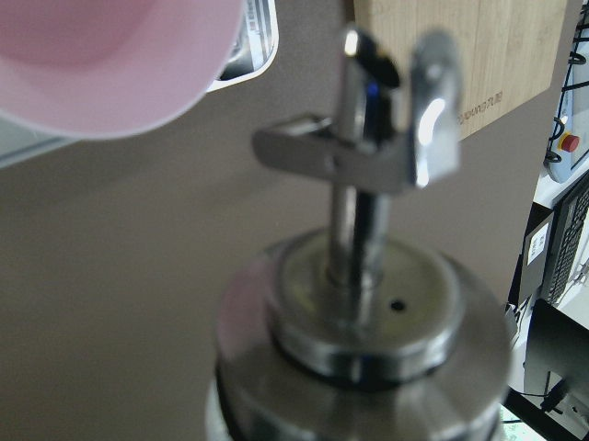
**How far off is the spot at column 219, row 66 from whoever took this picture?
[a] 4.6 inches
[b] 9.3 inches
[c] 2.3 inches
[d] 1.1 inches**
a

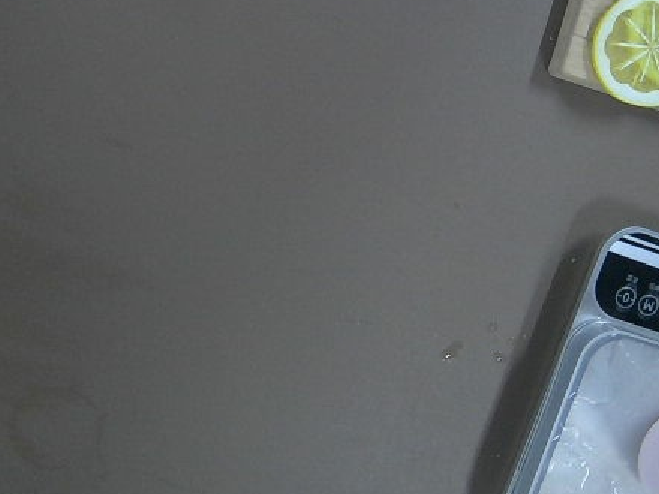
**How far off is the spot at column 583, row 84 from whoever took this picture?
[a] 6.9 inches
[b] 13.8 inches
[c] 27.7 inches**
b

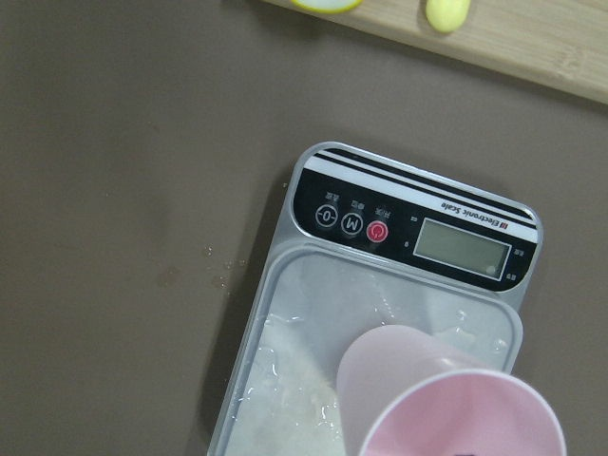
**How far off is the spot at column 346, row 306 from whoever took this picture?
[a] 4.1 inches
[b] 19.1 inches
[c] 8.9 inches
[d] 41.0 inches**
c

